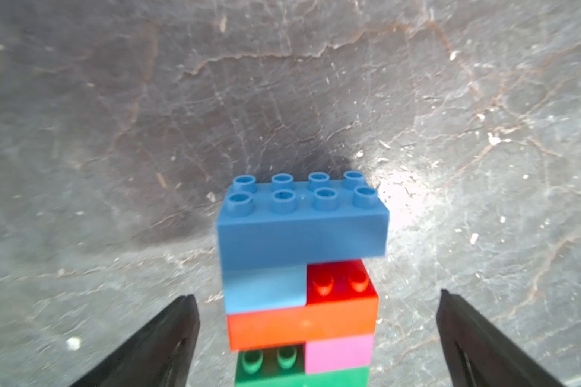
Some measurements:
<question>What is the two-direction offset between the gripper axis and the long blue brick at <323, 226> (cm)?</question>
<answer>Aligning the claw with the long blue brick at <323, 226> in the gripper frame takes 0.3 cm to the right and 3.2 cm up.</answer>
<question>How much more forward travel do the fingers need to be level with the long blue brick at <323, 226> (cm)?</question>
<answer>Moving straight along its axis, the tool tip reaches the level of the long blue brick at <323, 226> after 0.9 cm.</answer>
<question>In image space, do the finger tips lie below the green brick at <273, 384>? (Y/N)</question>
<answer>N.</answer>
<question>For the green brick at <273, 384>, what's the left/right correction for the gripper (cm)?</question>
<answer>To be in line with the green brick at <273, 384>, the fingertips should slide 1.8 cm to the left.</answer>
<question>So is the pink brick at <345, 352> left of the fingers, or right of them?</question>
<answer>To grasp the pink brick at <345, 352>, the jaws have to slide right.</answer>
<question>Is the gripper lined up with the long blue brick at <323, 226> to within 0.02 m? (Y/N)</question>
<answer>N</answer>
